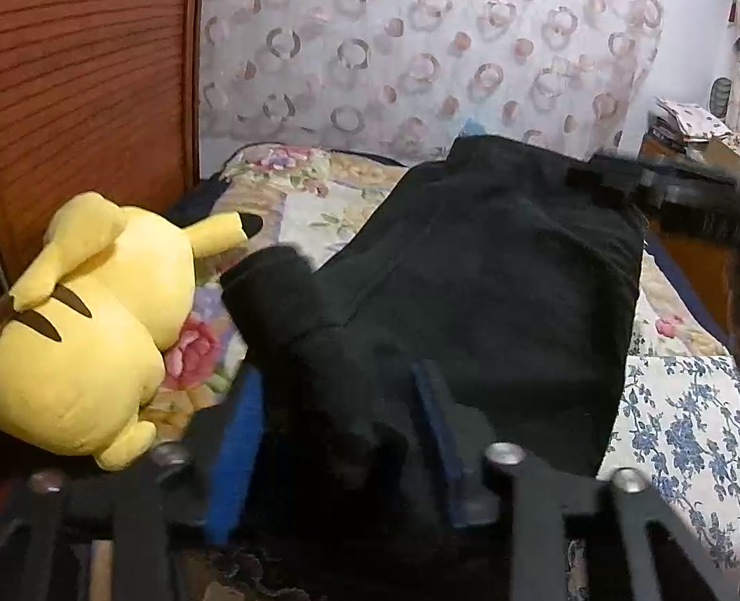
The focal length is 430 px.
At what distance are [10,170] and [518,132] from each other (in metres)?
2.06

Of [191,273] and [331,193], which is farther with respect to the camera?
[331,193]

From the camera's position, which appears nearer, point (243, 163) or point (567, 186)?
point (567, 186)

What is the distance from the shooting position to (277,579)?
0.467ft

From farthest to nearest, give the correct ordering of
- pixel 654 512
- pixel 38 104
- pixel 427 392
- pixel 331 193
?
pixel 331 193, pixel 38 104, pixel 427 392, pixel 654 512

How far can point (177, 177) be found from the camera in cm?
98.6

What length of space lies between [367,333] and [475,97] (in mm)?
1971

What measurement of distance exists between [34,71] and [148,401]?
0.46 metres

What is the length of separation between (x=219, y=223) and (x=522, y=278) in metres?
0.54

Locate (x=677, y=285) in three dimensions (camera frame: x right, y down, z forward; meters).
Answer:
(0.965, -0.020, 1.095)

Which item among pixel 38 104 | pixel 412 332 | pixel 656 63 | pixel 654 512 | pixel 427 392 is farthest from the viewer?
pixel 656 63

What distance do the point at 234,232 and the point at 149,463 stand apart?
615mm

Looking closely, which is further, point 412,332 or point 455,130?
point 455,130

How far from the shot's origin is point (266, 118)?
1.88 meters

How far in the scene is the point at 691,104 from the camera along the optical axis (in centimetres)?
168.3

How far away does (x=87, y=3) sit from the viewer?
42.1 centimetres

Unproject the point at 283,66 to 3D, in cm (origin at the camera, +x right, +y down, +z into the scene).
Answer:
(-38.6, -106.3, 172.5)

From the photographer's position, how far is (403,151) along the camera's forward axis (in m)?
1.99

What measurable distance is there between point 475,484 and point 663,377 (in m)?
0.41

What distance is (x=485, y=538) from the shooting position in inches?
2.66

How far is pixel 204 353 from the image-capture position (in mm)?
572

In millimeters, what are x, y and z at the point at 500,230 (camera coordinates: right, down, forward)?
(78, -41, 246)

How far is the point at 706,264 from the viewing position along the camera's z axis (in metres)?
1.46
